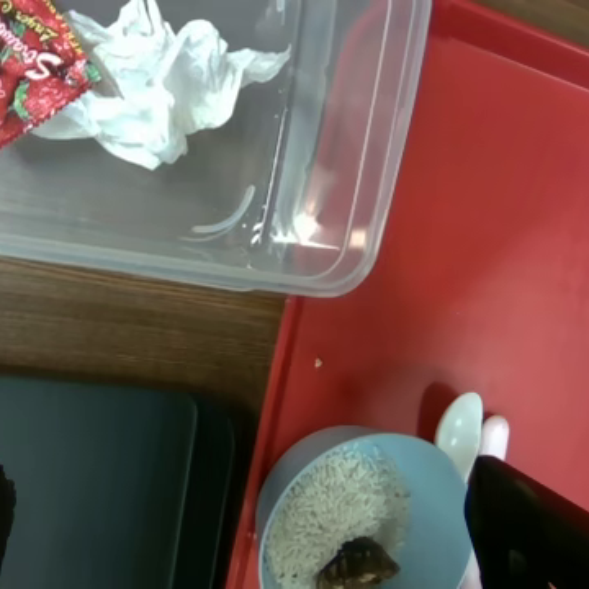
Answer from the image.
The gripper should line up with the red wrapper seen at [4, 40]; which way should it move sideways?
Answer: Left
Determine whether the red serving tray seen at [535, 301] lies to the right or left of the gripper in image coordinates.
Answer: Right
The red serving tray seen at [535, 301] is the target. Does the red wrapper seen at [4, 40] need to go farther from the camera or closer to it to reach it? Answer with one word.
Answer: Farther
In the image, to move the red serving tray seen at [535, 301] to the red wrapper seen at [4, 40], is the direction down or up?
Answer: Up
